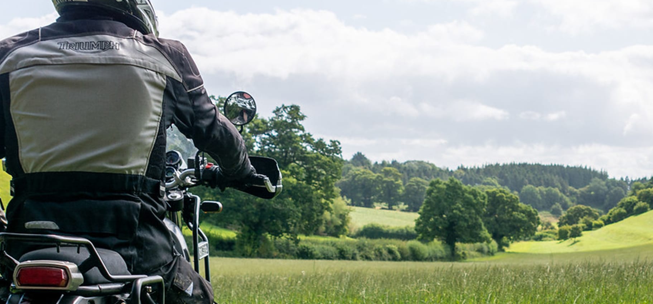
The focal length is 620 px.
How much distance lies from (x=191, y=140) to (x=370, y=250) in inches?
2174

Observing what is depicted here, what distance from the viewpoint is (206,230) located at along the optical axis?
5520 cm

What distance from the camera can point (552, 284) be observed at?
821 centimetres

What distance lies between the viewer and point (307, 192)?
52.0 m

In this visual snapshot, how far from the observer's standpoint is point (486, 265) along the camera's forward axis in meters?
13.4

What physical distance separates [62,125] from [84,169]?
0.56 ft

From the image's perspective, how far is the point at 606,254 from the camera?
173ft

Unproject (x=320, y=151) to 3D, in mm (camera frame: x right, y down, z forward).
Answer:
(-513, -46, 56354)

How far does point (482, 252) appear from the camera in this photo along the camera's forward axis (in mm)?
70237

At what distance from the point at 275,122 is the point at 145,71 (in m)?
53.6

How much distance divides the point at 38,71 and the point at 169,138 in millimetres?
794

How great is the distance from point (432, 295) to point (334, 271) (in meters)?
5.68

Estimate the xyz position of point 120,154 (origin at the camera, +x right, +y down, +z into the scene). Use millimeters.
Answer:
(-713, 10, 2170)

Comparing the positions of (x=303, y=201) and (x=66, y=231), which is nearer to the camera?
(x=66, y=231)

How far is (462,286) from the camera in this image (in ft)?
26.9

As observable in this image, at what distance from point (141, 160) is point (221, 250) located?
5229 centimetres

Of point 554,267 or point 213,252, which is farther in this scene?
point 213,252

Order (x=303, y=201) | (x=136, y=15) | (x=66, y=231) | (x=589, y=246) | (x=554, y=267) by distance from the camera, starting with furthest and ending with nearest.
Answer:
(x=589, y=246), (x=303, y=201), (x=554, y=267), (x=136, y=15), (x=66, y=231)

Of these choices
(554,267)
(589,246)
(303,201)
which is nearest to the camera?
(554,267)

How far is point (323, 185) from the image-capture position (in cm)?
5466

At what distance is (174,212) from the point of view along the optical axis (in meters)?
2.95

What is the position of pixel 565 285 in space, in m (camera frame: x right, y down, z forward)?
(3.16, 1.77, 8.15)

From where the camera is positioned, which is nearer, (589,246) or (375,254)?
(375,254)
